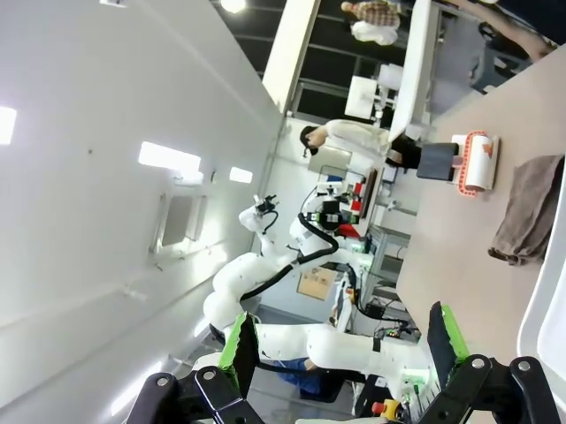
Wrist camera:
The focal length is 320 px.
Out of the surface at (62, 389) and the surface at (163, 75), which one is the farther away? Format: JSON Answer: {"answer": "surface at (163, 75)"}
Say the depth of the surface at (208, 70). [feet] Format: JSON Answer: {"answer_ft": 9.7}
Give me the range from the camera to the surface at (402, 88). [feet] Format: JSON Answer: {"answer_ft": 6.3}
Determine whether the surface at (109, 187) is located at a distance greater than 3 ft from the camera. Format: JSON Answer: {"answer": true}
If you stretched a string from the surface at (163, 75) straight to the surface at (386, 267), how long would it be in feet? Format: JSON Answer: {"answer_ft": 7.7}
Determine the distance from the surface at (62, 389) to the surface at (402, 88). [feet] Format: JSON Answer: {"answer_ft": 10.6}
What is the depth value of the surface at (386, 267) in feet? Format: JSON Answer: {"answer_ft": 8.1}
